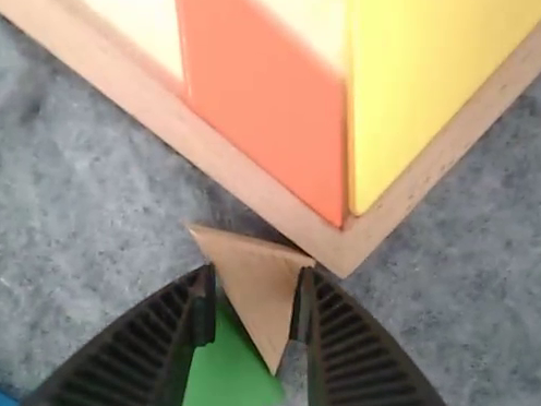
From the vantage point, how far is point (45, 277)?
12.6 centimetres

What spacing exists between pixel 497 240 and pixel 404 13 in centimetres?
6.8

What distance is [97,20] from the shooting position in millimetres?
107

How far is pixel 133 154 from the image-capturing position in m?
0.12

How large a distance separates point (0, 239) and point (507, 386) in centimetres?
15.1

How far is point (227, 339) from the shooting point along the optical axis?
131mm

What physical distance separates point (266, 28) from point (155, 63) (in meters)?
0.03

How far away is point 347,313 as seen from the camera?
107mm

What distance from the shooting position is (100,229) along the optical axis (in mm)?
124

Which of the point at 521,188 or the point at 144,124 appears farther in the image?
the point at 521,188

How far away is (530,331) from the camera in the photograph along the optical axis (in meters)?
0.15

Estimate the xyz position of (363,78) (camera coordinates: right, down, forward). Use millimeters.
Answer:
(22, -29, 117)

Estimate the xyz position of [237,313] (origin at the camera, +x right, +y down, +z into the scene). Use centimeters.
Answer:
(-0.9, 2.9, 12.8)

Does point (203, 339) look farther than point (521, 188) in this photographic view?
No

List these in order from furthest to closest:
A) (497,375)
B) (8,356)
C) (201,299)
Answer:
(497,375), (8,356), (201,299)

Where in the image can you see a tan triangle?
[257,297]

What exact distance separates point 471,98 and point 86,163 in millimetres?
94

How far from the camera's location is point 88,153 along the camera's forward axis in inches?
4.68
